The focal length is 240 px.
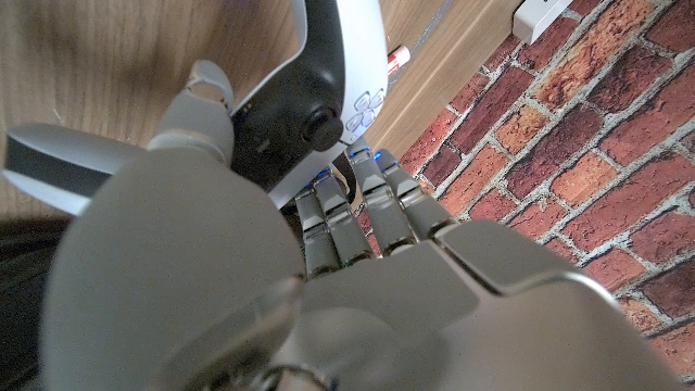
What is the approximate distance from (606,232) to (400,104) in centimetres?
42.8

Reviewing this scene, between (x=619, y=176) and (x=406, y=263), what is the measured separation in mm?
580

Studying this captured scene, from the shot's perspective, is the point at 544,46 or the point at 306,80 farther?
the point at 544,46

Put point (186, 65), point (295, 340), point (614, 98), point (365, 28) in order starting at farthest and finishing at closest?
point (614, 98), point (186, 65), point (365, 28), point (295, 340)

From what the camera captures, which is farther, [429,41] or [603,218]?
[603,218]

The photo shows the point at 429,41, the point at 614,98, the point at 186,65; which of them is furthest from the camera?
the point at 614,98

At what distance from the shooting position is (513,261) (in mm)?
63

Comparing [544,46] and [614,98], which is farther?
[544,46]

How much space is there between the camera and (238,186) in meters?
0.064

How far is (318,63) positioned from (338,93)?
0.012 meters

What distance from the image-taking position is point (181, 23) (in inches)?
6.25

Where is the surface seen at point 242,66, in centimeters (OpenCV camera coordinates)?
(-8.4, -10.5, 20.4)

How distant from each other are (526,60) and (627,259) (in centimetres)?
37.8

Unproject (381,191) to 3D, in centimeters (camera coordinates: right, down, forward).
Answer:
(1.7, -0.4, 10.5)

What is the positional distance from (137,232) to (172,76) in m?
0.177

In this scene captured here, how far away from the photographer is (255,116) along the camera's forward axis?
0.324 ft

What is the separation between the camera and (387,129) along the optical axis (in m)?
0.457

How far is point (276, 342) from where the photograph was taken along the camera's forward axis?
0.053 meters

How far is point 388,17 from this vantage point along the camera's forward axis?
0.854ft

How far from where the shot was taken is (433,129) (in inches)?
22.83

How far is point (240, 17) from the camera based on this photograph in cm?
17.7

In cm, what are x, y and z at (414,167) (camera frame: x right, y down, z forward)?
(18.5, -8.0, 61.6)

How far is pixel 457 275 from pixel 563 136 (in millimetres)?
563
